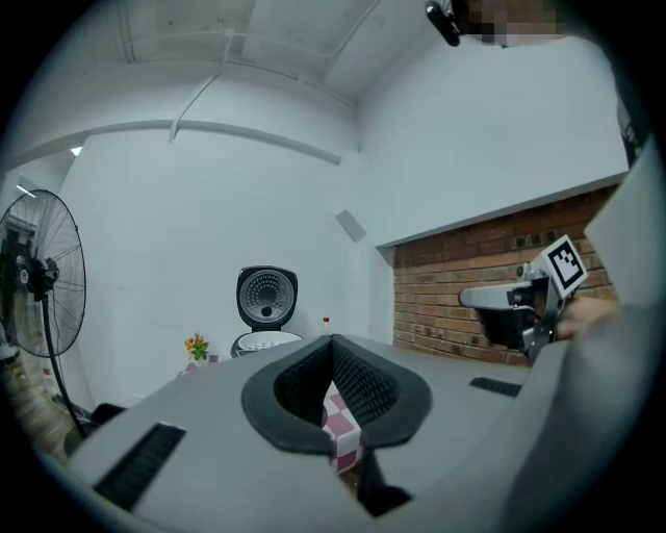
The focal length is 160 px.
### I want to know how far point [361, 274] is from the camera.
~1.005 m

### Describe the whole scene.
A wide-angle camera looks over a grey gripper with black textured fingers, with a pink and white checked surface visible between them. Beyond it are a rice cooker and a small bunch of flowers in front of a white wall, with a large black fan on the left. On the right, a hand holds another device with a black and white marker cube, in front of a brick wall section.

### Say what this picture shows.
A fisheye view past a gripper's dark jaws shows a white-walled room with a rice cooker, some flowers, a fan and a second handheld device.

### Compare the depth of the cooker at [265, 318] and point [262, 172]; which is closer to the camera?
the cooker at [265, 318]

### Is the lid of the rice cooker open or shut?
Open

